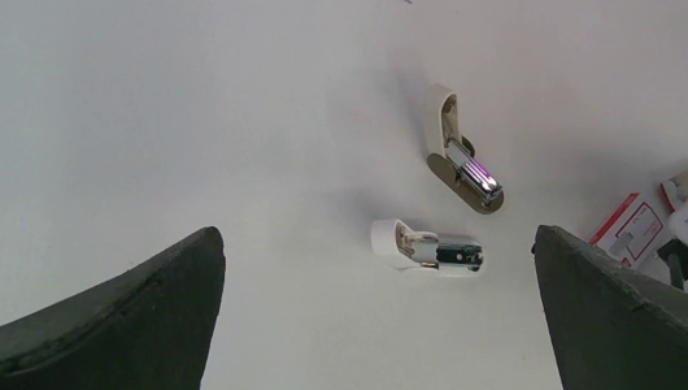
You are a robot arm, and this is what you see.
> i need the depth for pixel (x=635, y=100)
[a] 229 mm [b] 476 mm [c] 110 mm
b
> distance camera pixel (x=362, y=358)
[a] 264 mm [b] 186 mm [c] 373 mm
c
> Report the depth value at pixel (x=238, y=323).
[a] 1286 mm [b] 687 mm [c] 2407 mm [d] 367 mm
d
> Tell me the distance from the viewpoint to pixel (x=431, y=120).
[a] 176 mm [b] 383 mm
b
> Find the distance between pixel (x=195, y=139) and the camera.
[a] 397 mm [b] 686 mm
a
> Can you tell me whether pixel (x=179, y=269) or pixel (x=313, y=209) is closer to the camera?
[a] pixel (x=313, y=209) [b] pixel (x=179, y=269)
b
